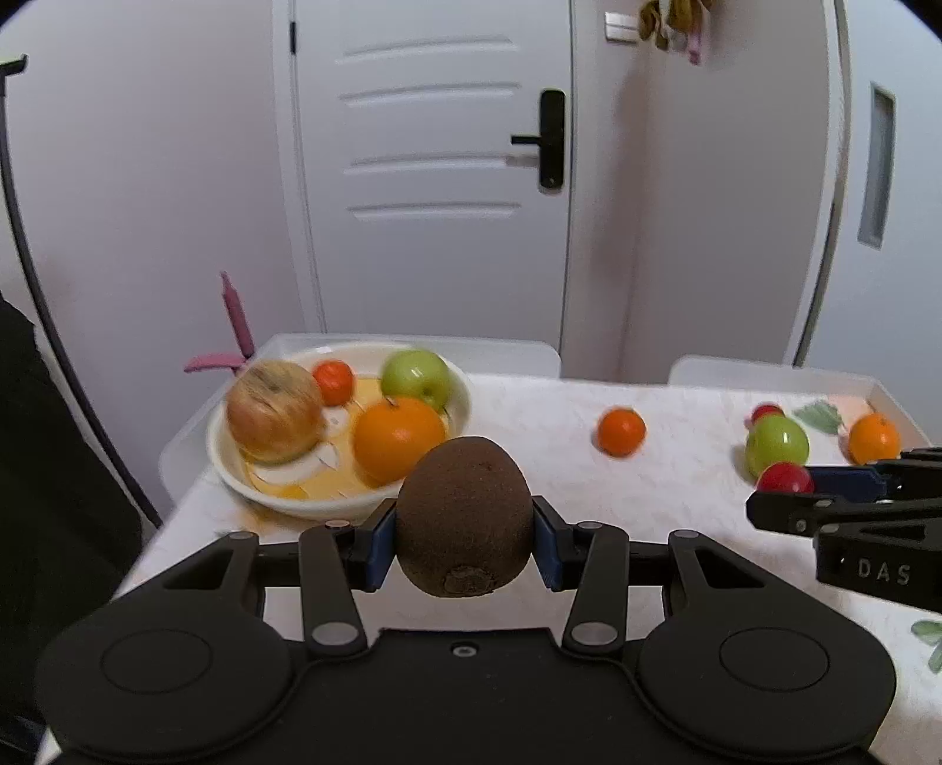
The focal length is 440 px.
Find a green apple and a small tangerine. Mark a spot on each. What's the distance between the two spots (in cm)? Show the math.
Green apple: pixel (417, 376), depth ≈ 31.5 cm
Small tangerine: pixel (333, 381), depth ≈ 34.3 cm
Gap across the image ≈ 7.2 cm
Depth gap = 34.3 − 31.5 = 2.8 cm
Total distance = √(gap across the image² + depth gap²) = √(7.2² + 2.8²) = 7.7 cm
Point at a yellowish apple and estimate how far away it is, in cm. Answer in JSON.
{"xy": [274, 412], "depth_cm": 26.3}
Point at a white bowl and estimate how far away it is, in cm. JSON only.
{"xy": [465, 406], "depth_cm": 31.8}
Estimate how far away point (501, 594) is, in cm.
22.2
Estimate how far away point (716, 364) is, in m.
0.359
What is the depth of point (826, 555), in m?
0.094
